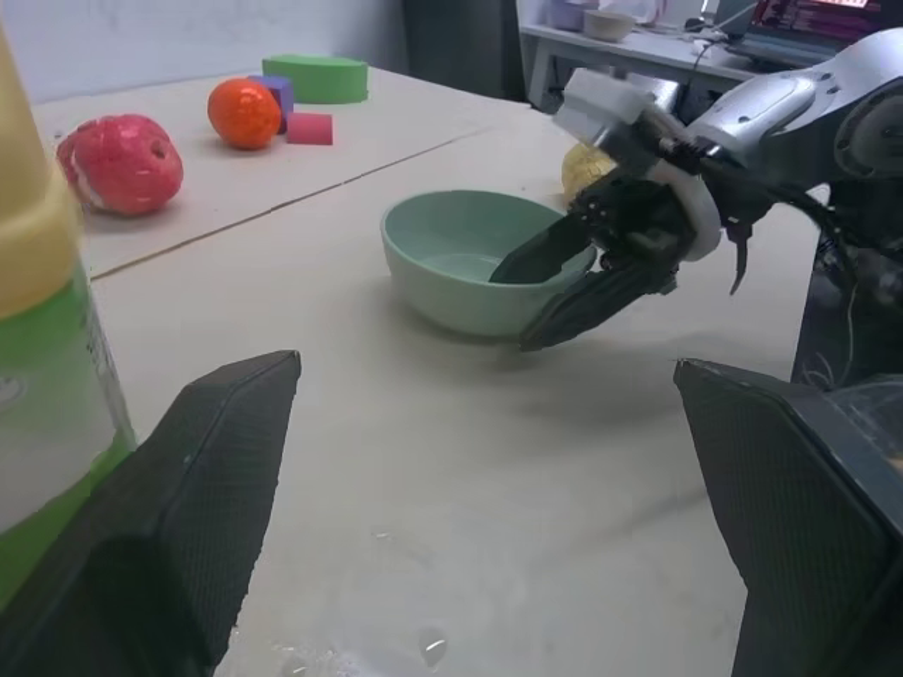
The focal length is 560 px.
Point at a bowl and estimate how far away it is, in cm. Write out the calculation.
Position in the image: (610, 27)
Edge pixels: (584, 22), (630, 30)
Apparent size = √((630 - 584)² + (30 - 22)²) = 47 px
Actual size ≈ 10.4 cm
Distance = focal length × actual size / apparent size = 560 × 10.4 / 47 = 123.9 cm
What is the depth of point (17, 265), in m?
0.093
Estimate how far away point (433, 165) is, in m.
0.570
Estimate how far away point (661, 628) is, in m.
0.206
